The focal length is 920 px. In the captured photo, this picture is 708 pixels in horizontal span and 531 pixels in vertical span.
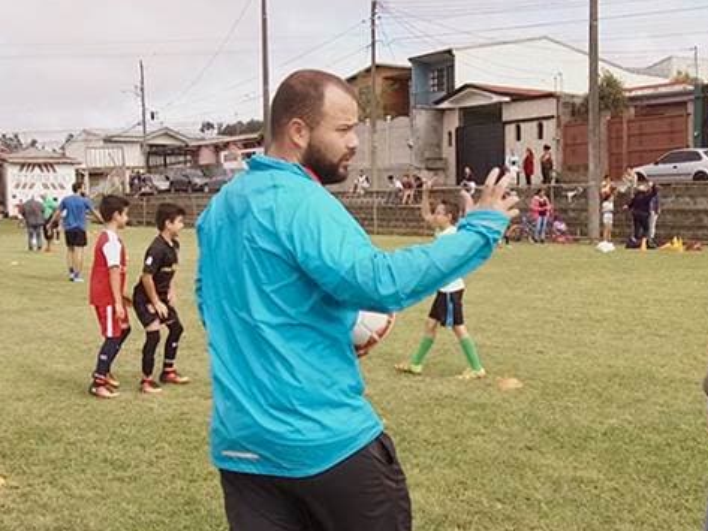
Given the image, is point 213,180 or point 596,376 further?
point 213,180

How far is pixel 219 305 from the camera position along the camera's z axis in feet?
8.73

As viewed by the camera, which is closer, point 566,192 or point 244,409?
point 244,409

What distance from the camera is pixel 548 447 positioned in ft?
19.3

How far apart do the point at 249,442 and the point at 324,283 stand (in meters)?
0.51

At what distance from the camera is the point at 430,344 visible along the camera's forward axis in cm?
844

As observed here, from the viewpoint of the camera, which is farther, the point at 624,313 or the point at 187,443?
the point at 624,313

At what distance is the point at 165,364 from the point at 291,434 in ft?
20.3

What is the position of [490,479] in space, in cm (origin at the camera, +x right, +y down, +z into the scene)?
(79, 125, 531)

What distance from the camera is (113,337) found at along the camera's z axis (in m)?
8.13

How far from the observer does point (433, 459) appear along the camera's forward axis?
5723 mm

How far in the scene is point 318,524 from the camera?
2.66 meters

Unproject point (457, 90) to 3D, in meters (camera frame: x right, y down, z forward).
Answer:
(5.17, -8.75, 45.60)

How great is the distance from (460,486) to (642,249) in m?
19.4

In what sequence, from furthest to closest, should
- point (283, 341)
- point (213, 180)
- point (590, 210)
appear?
1. point (213, 180)
2. point (590, 210)
3. point (283, 341)

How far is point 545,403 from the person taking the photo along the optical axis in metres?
7.12

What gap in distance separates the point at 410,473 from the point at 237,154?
44.5 meters

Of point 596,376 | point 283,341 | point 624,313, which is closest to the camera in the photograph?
point 283,341

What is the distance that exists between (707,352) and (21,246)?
25738 millimetres

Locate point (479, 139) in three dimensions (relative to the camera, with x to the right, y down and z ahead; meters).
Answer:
(6.15, -6.15, 44.57)

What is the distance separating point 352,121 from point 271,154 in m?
0.26

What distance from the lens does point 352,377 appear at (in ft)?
8.57

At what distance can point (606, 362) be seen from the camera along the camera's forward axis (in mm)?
8598
